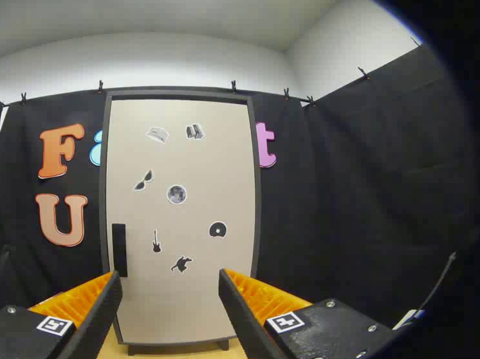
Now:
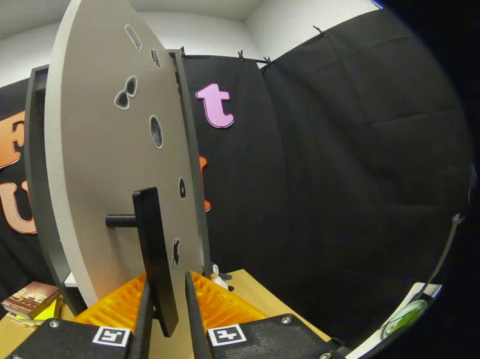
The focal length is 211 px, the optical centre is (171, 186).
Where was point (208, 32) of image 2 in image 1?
[250, 67]
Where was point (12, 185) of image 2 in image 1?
[54, 197]
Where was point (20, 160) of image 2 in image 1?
[67, 175]
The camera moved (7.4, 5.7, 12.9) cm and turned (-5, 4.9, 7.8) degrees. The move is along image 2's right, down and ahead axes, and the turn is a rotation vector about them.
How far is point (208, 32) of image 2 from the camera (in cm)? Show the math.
Match in image 1: (250, 67)
Lens distortion: too large to triangulate
Estimated depth ≈ 110.8 cm
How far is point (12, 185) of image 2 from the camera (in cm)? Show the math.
Match in image 1: (54, 197)
Lens distortion: too large to triangulate
Estimated depth ≈ 79.2 cm
